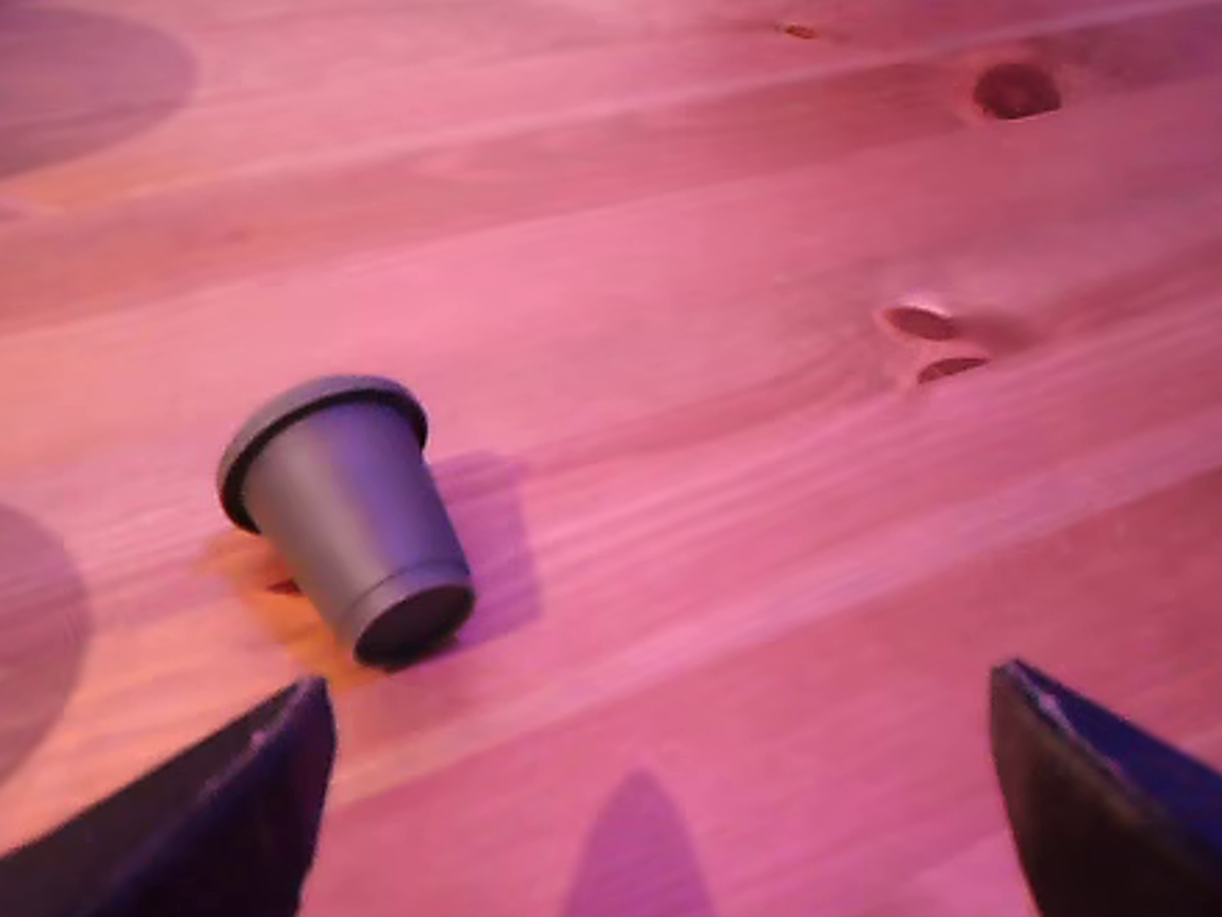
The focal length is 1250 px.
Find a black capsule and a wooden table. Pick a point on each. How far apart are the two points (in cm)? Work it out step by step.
Black capsule: at (345, 509), depth ~ 19.5 cm
Wooden table: at (820, 168), depth ~ 35.1 cm
Gap in the image plane ~ 13.2 cm
Depth gap = 35.1 - 19.5 = 15.6 cm
Distance = sqrt(gap in the image plane**2 + depth gap**2) = sqrt(13.2**2 + 15.6**2) = 20.4 cm
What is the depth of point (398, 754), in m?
0.191
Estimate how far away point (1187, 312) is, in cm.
30.2
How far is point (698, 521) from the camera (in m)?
0.236
